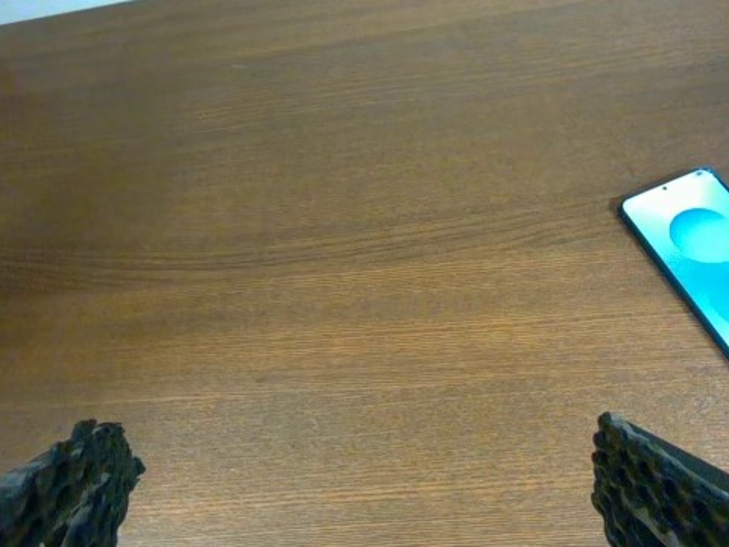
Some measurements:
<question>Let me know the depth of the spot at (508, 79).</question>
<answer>approx. 46.0 centimetres</answer>
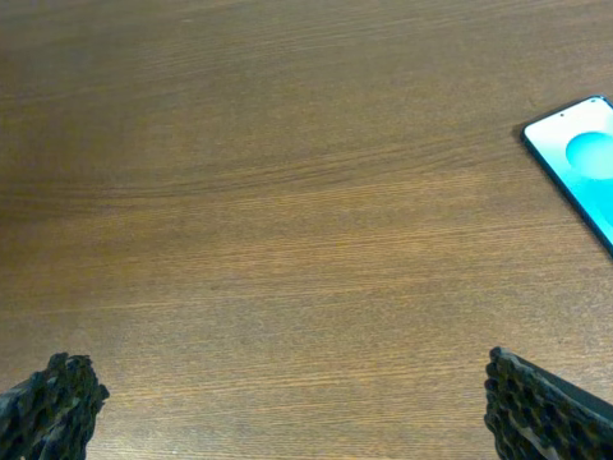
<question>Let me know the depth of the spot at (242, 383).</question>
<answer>approx. 32.6 centimetres</answer>
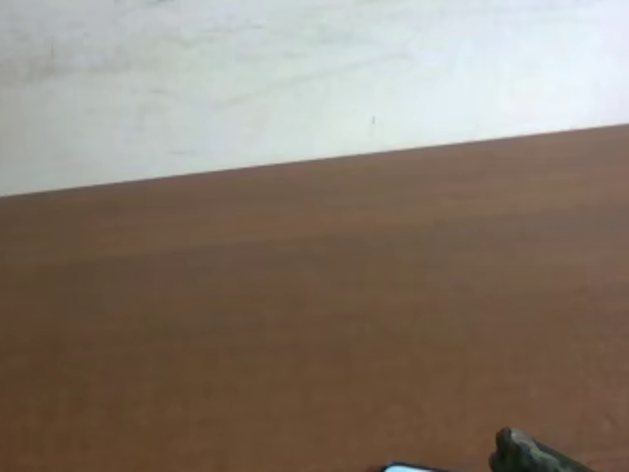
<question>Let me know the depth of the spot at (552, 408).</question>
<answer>approx. 33.7 centimetres</answer>
